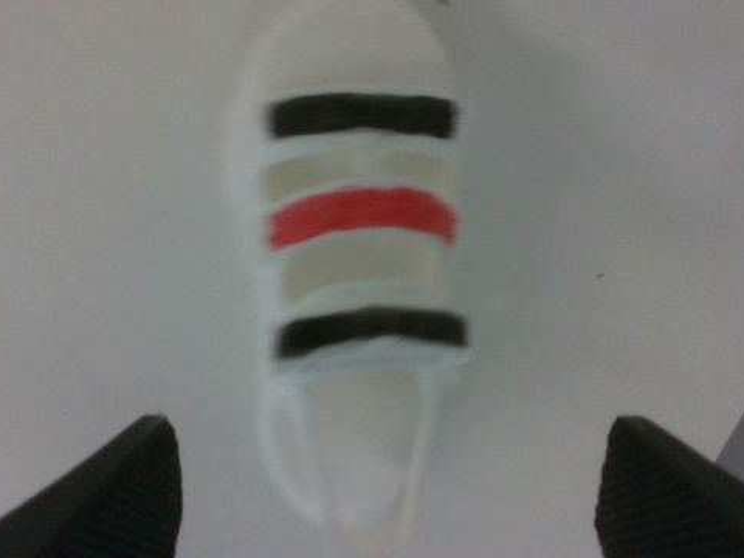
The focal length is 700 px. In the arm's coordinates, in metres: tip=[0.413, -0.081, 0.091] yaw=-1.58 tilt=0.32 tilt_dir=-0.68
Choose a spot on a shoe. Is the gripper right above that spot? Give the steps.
Shoe: at (357, 264)
Where the gripper would land: (349, 411)
Gap right in the image ≈ 0.000 m
Gap up in the image ≈ 0.033 m
Image right, in the arm's axes = (cos(yaw), sin(yaw)) = (cos(-1.58), sin(-1.58)) = (-0.009, -1.000)
Image up, in the arm's axes = (-sin(yaw), cos(yaw)) = (1.000, -0.009)
Move = gap right × image right + gap up × image up = 0.000 × (-0.009, -1.000) + 0.033 × (1.000, -0.009) = (0.033, 0.000) m
New position = tip + move = (0.413, -0.081) + (0.033, 0.000) = (0.446, -0.081) m
Length of the move = √(0.033² + 0.000²) = 0.033 m
Lined up (within 0.02 m)? 0.033 ≥ 0.02, so no
